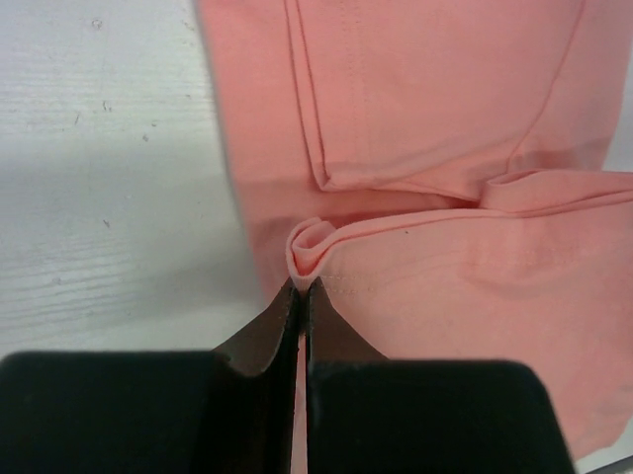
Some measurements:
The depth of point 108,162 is 16 cm.
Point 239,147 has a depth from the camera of 17 cm.
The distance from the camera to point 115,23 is 15 cm.
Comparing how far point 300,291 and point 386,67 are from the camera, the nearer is point 300,291.
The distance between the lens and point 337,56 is 17 cm.
